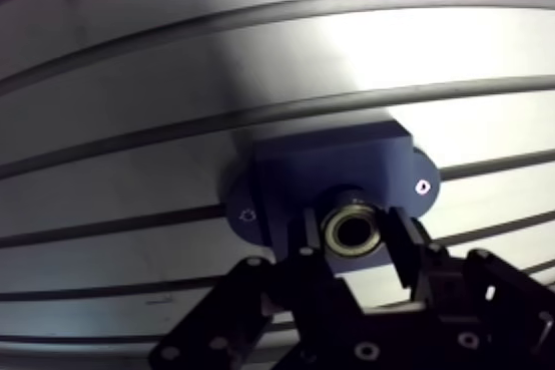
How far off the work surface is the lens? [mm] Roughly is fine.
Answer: 185
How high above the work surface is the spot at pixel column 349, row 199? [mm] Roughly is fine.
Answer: 34
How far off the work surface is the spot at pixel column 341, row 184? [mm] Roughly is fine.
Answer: 23
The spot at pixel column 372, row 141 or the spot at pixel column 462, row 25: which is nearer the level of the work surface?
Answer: spot at pixel column 462, row 25
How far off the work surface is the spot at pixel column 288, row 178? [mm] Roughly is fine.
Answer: 24
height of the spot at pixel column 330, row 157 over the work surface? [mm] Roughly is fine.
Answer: 24
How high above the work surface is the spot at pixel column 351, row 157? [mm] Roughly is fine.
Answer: 24
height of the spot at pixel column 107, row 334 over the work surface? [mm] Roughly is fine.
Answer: 0
